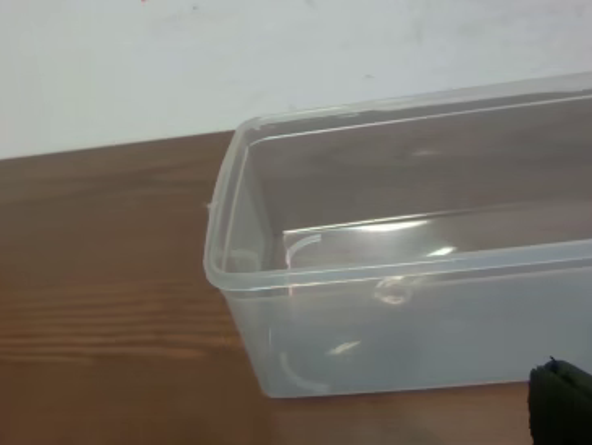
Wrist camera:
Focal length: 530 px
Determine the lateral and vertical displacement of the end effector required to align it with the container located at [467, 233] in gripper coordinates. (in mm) Right 144 mm, down 120 mm
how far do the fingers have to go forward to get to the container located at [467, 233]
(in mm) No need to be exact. 271 mm
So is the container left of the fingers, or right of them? Right
